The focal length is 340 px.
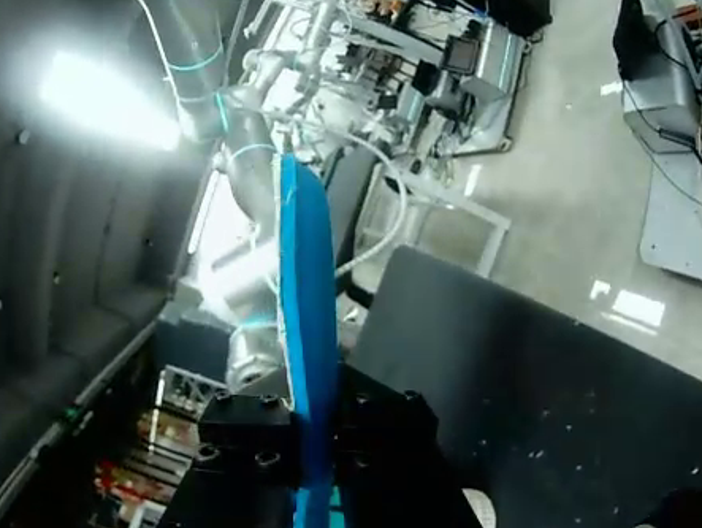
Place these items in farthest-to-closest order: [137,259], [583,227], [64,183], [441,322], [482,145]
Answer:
[137,259] > [64,183] > [482,145] > [583,227] > [441,322]

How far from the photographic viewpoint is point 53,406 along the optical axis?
195.3 cm

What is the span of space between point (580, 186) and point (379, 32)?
1.439m

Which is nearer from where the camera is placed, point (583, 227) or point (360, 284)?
point (583, 227)

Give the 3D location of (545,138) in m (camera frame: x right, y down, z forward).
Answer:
(0.930, -0.561, 1.300)

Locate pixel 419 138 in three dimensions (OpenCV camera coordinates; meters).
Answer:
(0.651, -1.144, 2.913)

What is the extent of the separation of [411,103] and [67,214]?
3443 mm

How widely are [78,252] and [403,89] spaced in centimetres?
370.5

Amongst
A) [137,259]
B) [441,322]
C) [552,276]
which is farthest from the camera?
[137,259]

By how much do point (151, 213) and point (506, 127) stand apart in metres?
4.300

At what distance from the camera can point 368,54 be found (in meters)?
3.258

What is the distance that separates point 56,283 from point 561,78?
4287 millimetres

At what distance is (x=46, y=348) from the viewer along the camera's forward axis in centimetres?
234.2

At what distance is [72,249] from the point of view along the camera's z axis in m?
2.527

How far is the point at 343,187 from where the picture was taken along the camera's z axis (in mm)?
1760

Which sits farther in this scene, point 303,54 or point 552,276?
point 303,54

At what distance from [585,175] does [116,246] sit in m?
4.438

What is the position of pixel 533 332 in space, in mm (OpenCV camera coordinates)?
(179, 68, 289)

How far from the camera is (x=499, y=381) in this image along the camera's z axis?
0.307 m

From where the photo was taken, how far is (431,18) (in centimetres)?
185.4

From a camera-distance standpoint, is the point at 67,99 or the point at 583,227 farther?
the point at 67,99

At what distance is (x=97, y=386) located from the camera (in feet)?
8.653

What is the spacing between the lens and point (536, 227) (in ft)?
4.147
